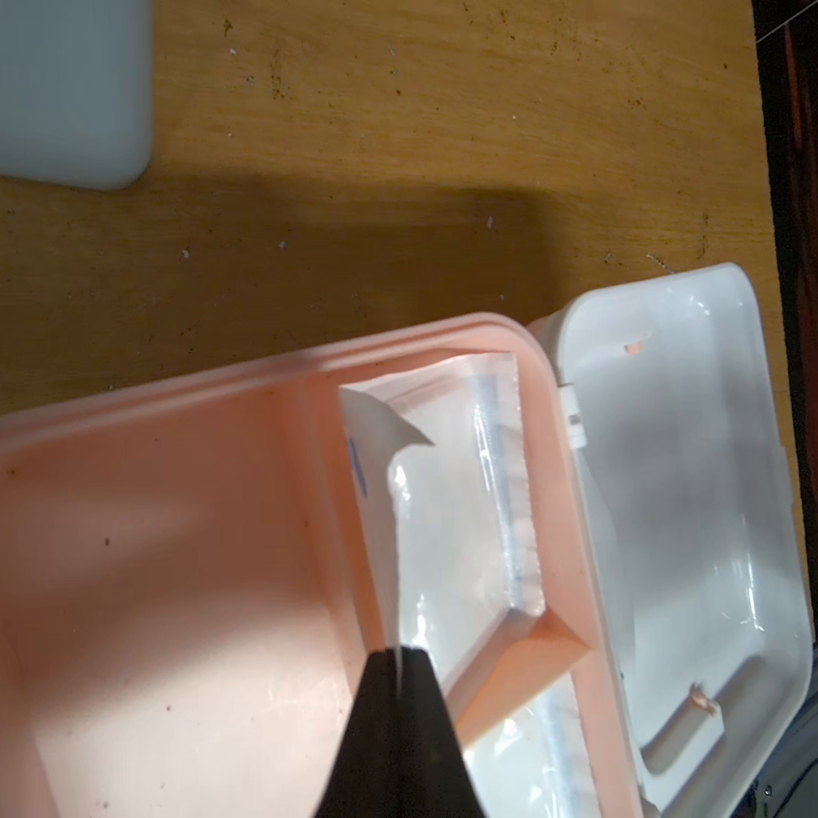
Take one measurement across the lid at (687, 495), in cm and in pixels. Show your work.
Actual span: about 21.8 cm
Endpoints: (638, 282), (752, 777)
Span in the image = sqrt((752 - 638)^2 + (777 - 282)^2) = 508 px
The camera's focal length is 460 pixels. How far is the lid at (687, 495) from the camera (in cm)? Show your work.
Depth = focal length * actual span / span in the image = 460 * 21.8 / 508 = 19.7 cm
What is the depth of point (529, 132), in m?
0.314
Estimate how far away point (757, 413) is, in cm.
23.5
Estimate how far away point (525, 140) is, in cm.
31.2
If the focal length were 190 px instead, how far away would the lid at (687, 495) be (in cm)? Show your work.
Depth = focal length * actual span / span in the image = 190 * 21.8 / 508 = 8.2 cm
